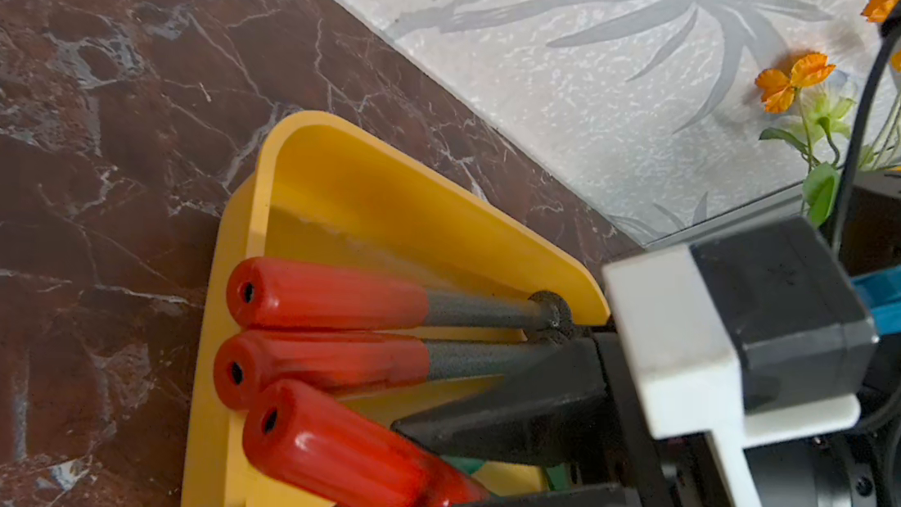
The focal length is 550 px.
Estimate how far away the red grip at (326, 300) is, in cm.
20.1
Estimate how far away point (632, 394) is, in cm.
18.1
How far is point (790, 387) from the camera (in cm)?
11.7
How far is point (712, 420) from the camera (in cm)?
12.3
